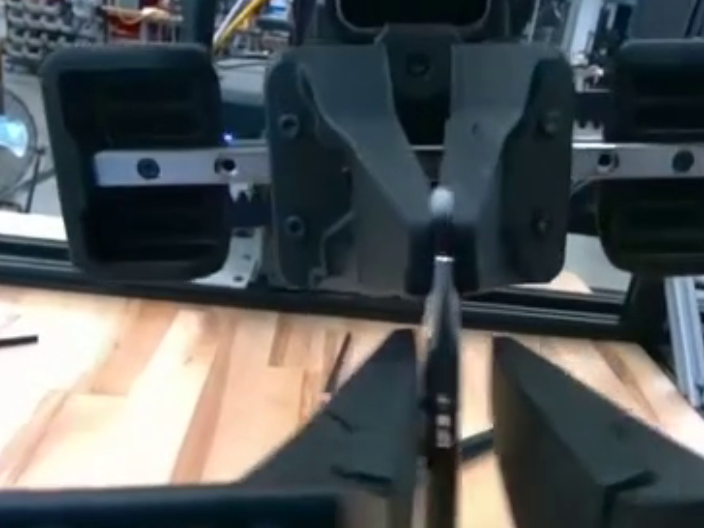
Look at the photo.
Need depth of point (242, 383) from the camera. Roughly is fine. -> Maybe 0.48 m.
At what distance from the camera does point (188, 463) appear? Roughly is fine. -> Around 0.40 m.
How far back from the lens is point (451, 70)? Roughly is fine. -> About 0.15 m from the camera.
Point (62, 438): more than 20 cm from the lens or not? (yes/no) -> yes
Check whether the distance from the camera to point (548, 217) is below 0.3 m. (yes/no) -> yes
